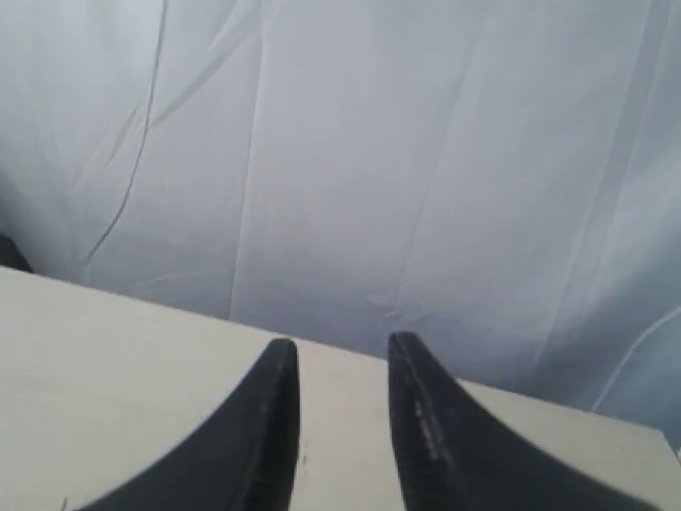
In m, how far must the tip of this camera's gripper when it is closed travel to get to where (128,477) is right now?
0.47

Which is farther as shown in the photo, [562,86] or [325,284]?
[325,284]

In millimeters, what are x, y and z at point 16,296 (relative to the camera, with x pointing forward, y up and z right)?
(711, -84, -433)

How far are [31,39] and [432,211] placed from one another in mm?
648

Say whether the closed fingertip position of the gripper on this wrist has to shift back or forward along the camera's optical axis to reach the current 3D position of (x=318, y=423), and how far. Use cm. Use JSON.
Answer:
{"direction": "forward", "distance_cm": 48.8}

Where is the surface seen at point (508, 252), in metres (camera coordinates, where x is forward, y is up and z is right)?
(0.763, -0.028, 0.246)

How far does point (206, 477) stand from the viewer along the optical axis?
6.7cm

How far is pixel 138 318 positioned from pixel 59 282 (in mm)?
142

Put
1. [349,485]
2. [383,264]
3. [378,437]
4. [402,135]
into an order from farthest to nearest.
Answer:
1. [383,264]
2. [402,135]
3. [378,437]
4. [349,485]

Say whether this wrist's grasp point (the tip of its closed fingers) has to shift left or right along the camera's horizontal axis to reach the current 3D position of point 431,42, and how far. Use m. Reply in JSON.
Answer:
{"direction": "right", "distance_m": 0.113}

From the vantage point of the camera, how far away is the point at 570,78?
2.096 ft

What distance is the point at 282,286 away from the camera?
0.89 meters

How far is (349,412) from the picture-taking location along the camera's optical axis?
63.6cm

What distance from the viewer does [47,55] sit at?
794 millimetres

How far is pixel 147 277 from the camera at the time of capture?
95.2 centimetres

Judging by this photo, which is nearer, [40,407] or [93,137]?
[40,407]

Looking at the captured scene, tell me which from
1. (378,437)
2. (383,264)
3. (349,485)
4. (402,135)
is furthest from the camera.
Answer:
(383,264)

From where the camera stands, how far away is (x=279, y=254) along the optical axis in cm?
85.8

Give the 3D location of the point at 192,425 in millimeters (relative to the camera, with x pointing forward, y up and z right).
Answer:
(570, -206, -158)

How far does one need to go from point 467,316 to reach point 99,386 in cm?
52.8

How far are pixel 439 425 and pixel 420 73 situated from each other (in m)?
0.64

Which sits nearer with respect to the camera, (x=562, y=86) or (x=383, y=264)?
(x=562, y=86)

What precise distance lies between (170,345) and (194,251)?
0.25 m

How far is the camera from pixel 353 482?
1.778 feet

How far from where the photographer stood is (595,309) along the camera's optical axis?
2.546 ft

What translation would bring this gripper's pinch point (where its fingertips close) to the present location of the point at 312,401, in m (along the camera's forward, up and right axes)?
(0.520, -0.171, -0.034)

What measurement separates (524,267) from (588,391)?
0.26 metres
